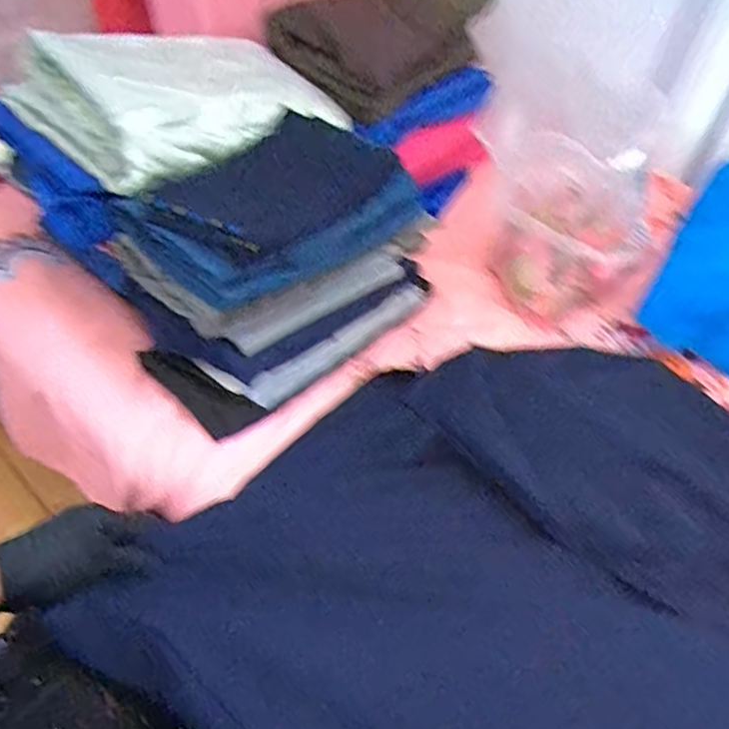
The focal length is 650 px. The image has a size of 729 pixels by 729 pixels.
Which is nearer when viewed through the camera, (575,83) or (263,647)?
(263,647)

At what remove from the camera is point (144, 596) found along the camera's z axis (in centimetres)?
47.7

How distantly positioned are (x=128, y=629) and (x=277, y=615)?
0.364 ft

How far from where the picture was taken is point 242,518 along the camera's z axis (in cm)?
52.9

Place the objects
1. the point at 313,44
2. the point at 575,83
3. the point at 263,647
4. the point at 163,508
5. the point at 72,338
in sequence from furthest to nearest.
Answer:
the point at 575,83 > the point at 313,44 > the point at 72,338 > the point at 163,508 > the point at 263,647

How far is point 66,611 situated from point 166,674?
0.087m

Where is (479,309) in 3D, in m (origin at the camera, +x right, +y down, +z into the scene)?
(0.144, -0.069, 0.820)

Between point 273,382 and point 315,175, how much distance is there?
207 millimetres

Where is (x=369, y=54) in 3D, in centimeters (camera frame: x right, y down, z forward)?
(0.6, -38.9, 82.9)

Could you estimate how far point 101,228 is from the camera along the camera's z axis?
63.2cm

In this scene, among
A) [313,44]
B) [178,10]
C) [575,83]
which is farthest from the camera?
[575,83]

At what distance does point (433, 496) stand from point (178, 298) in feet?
0.982

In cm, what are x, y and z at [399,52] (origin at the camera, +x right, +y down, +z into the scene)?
(4.4, -39.4, 83.7)

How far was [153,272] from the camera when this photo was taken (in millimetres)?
612

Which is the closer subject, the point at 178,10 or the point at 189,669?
the point at 189,669

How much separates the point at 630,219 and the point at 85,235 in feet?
2.009

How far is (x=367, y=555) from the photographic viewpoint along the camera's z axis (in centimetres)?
53.0

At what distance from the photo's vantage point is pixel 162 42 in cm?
68.3

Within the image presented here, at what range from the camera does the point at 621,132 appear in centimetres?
104.9

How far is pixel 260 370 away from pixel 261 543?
181 millimetres

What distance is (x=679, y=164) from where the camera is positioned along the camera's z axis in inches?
39.82

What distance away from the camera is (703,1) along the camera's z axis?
36.15 inches

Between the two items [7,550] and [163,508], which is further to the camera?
[163,508]
